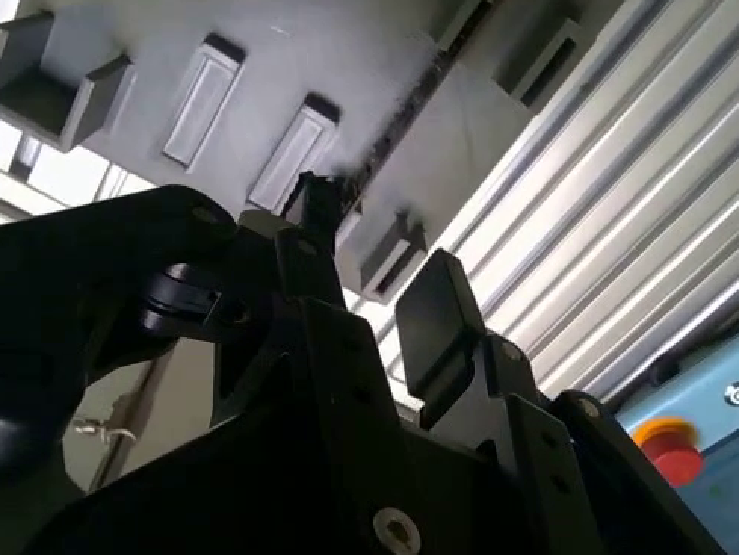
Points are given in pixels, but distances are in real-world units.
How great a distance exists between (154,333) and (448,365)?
6.0 centimetres

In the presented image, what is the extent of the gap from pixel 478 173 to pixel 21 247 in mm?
224

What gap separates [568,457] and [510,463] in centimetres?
1.1

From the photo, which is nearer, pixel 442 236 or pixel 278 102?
pixel 278 102

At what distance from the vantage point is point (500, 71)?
0.829 feet

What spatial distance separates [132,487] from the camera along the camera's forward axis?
0.206ft

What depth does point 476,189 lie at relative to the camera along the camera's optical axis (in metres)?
0.28

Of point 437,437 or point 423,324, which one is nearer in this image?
point 437,437

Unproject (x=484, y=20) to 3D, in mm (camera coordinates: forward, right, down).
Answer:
(223, 43, -96)

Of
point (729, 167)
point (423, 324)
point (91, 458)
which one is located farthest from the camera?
point (91, 458)

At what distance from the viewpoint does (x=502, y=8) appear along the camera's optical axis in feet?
0.79

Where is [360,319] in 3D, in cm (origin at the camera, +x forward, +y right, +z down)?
(9.6, -0.1, 0.7)

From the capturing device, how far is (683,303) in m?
0.33

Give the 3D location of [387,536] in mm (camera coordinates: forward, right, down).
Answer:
(63, 2, 27)

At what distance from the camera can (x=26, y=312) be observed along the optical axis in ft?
0.23

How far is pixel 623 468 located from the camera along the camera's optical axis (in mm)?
100

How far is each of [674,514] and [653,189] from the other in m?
0.23

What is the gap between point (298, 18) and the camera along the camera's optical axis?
0.24 m

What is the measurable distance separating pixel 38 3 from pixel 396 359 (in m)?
0.24

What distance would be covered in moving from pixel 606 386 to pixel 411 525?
32.1 cm

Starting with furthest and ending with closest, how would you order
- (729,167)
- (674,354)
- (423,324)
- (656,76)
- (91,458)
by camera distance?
(91,458)
(674,354)
(729,167)
(656,76)
(423,324)

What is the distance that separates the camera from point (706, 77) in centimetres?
26.4

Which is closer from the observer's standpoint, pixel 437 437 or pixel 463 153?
pixel 437 437
